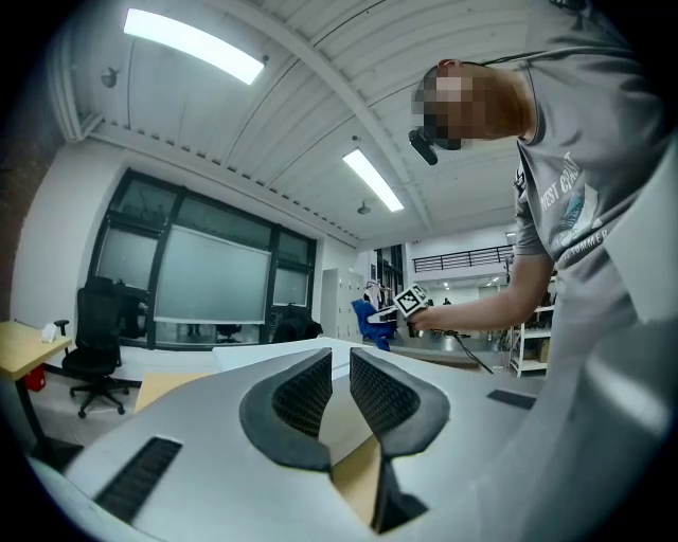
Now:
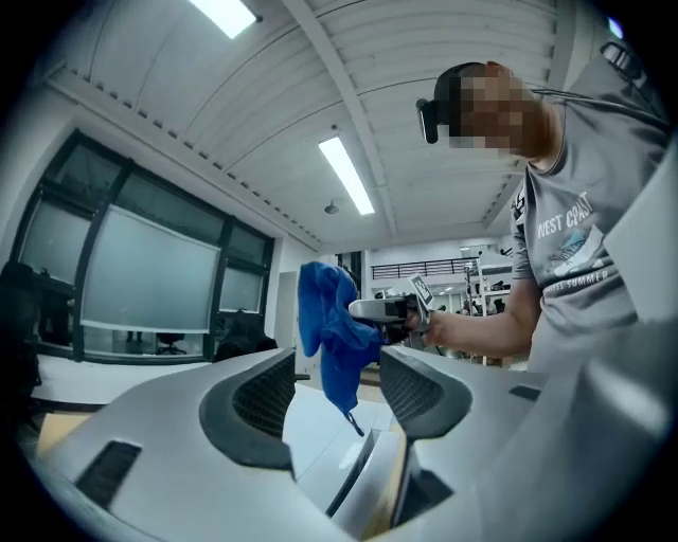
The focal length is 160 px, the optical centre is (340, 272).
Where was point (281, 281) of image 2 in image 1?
[324, 277]
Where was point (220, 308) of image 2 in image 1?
[274, 302]
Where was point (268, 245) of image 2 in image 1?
[311, 246]
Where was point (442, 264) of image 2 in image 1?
[486, 252]
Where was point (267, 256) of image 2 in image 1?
[311, 256]
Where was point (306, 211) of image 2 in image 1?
[341, 213]
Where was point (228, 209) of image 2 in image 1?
[273, 218]
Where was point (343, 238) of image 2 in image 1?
[379, 234]
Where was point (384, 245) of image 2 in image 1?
[422, 237]
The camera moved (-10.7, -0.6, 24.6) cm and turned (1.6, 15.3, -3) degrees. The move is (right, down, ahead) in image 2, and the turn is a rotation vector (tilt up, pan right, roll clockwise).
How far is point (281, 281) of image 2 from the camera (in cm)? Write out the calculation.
Match in image 1: (324, 277)
Lens distortion: small
With the camera's turn undone = (324, 277) rotated by (-1.6, -15.3, 3) degrees = (278, 280)
Parallax in x = 278 − 281 = -3 px, too small to triangulate
Depth by eye ≈ 279.2 cm
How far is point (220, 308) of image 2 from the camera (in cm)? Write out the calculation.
Match in image 1: (274, 302)
Lens distortion: too large to triangulate
Depth by eye ≈ 208.9 cm
